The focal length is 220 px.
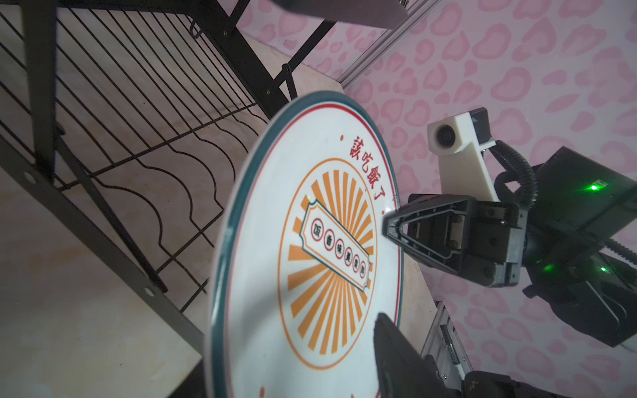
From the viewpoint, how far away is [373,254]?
170mm

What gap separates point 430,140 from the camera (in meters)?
0.230

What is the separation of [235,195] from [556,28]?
76.2cm

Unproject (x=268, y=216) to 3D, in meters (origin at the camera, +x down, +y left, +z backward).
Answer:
(0.006, 0.015, -0.079)

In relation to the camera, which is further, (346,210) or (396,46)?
(396,46)

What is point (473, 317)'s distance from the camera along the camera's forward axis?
625 millimetres

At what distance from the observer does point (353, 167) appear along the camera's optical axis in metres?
0.145

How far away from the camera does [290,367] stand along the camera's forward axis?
90mm

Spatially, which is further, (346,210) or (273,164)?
(346,210)

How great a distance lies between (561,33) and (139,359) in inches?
33.80

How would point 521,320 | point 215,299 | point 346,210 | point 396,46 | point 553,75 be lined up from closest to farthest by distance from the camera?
1. point 215,299
2. point 346,210
3. point 553,75
4. point 521,320
5. point 396,46

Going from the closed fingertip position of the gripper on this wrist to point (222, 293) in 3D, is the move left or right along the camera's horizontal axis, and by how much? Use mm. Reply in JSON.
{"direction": "left", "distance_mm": 22}

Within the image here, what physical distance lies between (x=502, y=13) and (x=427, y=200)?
615mm

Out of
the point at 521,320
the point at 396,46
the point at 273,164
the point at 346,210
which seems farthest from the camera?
the point at 396,46

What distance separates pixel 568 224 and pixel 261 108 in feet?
1.288

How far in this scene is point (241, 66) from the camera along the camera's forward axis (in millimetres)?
344

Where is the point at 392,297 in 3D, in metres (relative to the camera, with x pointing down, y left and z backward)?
(0.077, -0.069, -0.186)

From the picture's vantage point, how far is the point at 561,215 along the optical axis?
0.204 metres

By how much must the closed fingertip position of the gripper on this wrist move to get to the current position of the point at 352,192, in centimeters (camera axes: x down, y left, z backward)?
(-5.5, -2.9, -5.2)

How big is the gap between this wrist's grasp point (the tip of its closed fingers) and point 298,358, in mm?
14

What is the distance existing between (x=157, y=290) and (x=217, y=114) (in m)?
0.229

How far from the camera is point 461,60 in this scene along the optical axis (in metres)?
0.580

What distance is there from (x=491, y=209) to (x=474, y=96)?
0.528 meters

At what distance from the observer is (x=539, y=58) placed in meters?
0.494

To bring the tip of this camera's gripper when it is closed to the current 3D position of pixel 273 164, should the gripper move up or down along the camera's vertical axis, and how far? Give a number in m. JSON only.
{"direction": "up", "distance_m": 0.062}

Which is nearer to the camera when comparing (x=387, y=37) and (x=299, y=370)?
(x=299, y=370)

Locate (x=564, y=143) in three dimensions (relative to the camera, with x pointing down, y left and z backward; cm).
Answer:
(-11.3, -55.9, -48.7)
